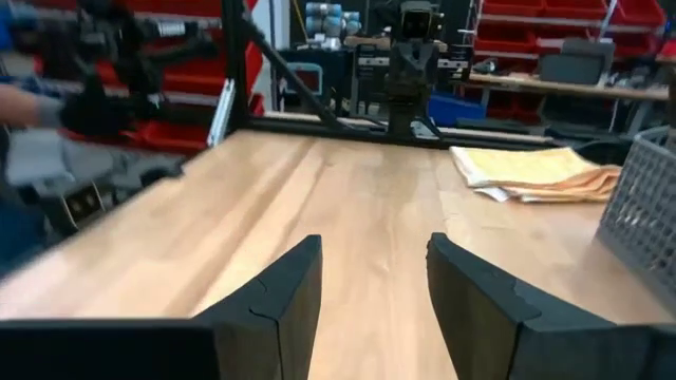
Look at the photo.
**how far is the hand from the basket located at 637,228 at the finger tips
I need it in cm.**
~40.5 cm.

